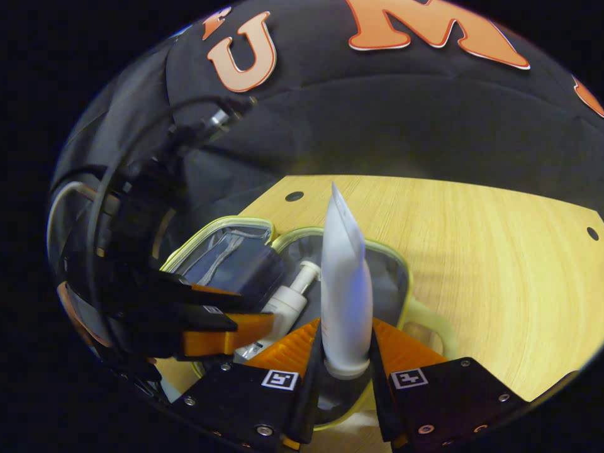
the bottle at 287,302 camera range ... 24 centimeters
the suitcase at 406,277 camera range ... 20 centimeters
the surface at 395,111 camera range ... 31 centimeters
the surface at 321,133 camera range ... 45 centimeters
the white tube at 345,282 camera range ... 9 centimeters
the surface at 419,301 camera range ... 22 centimeters
